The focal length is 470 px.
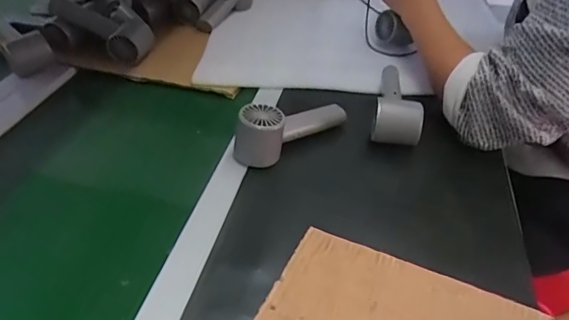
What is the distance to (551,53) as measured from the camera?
507 mm

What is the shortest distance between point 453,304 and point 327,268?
4.52 inches

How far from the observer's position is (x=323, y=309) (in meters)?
0.40

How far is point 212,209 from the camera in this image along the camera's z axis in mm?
489

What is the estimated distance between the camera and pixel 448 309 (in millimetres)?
411

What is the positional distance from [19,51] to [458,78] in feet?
2.00

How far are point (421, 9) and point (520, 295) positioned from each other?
19.57 inches

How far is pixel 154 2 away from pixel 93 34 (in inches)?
5.56

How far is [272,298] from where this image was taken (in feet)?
1.35

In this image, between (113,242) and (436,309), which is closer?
(436,309)

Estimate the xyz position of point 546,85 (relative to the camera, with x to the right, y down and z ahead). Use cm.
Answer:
(28.7, -8.2, 51.3)

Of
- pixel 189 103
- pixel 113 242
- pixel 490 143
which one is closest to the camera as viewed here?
pixel 113 242

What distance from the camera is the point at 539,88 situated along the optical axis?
51.6cm

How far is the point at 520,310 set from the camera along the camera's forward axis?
41.1cm

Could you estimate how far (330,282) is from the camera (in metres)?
0.42

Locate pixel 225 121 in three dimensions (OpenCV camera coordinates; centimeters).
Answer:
(-7.7, -5.1, 61.2)

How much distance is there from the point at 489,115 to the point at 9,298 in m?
0.54

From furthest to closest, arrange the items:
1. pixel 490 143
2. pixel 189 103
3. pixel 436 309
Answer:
pixel 189 103
pixel 490 143
pixel 436 309

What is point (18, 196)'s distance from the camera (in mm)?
480

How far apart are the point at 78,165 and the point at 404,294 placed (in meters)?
0.41

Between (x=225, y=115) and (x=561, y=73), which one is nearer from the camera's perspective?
(x=561, y=73)

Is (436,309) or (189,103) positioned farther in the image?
(189,103)

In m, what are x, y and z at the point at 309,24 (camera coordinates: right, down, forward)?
(0.046, -0.251, 0.866)
